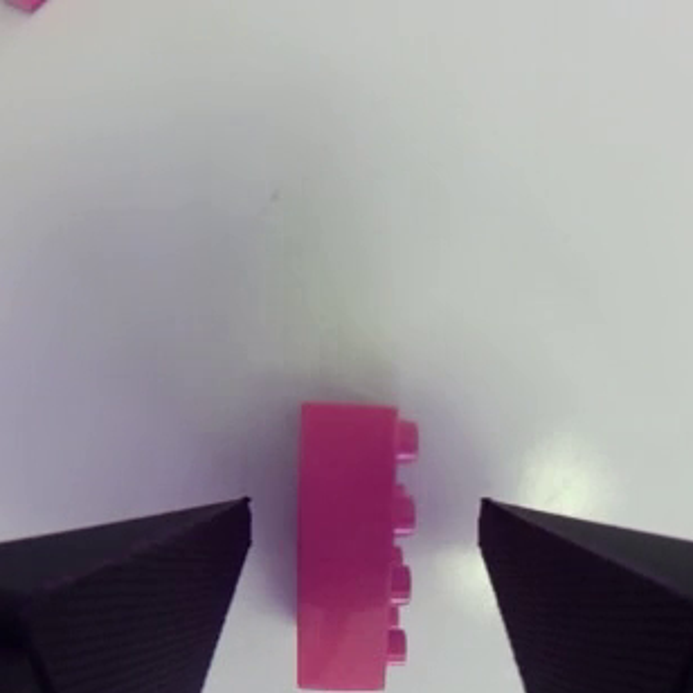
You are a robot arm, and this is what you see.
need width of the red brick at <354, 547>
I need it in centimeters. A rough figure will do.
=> Around 2 centimeters.
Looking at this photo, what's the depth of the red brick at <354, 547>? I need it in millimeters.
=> Around 98 millimeters.
